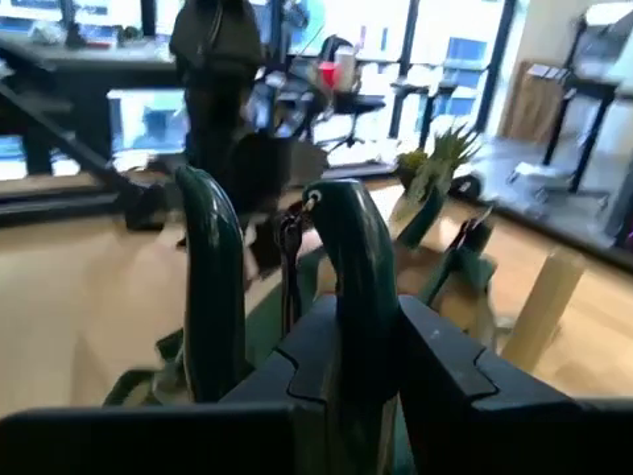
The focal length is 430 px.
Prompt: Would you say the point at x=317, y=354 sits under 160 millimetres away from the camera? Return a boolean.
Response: true

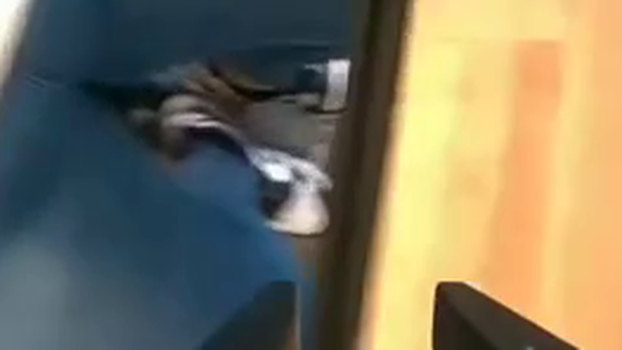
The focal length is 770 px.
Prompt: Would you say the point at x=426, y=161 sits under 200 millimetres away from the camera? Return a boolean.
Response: false

